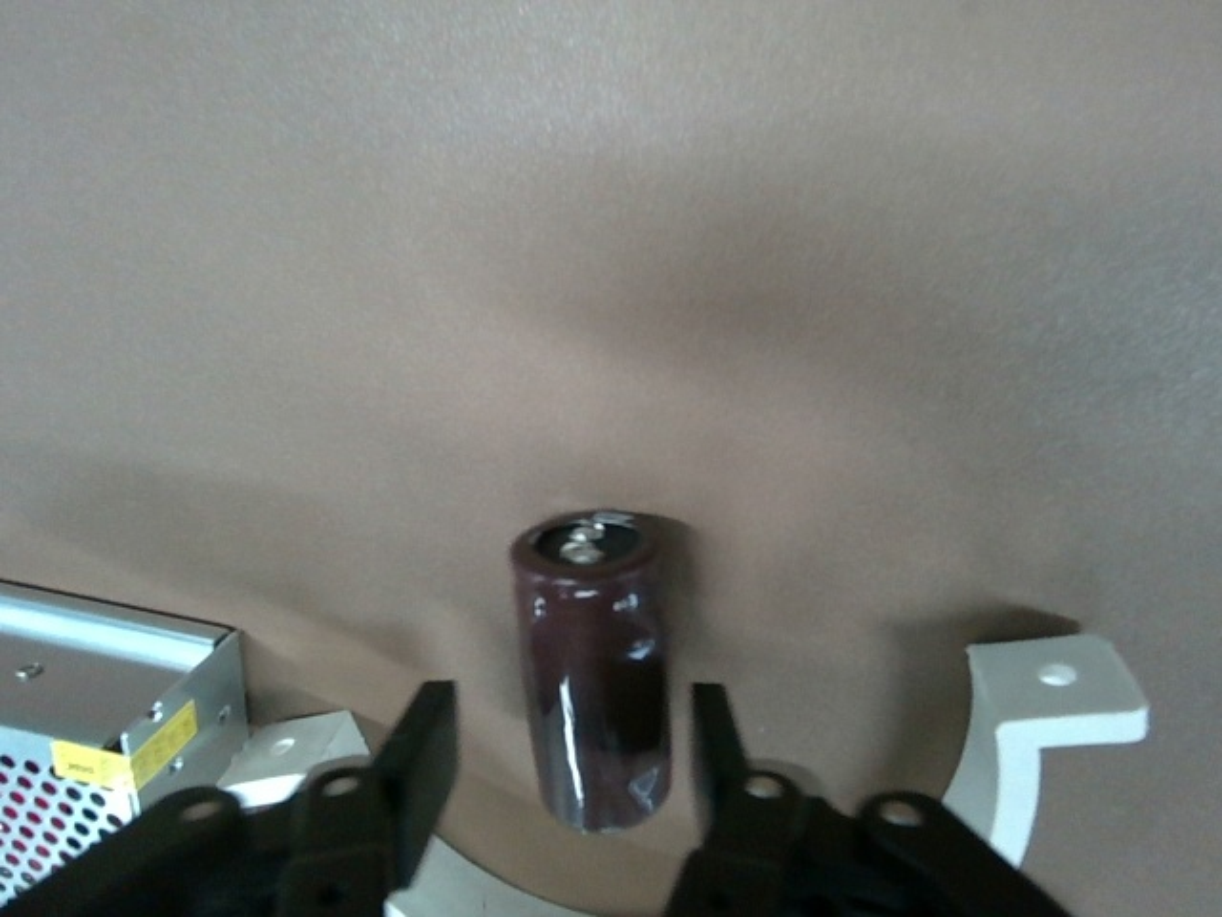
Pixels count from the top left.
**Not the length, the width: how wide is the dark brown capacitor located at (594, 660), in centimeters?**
About 2.9 cm

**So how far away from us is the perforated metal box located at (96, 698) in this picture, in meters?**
About 0.167 m

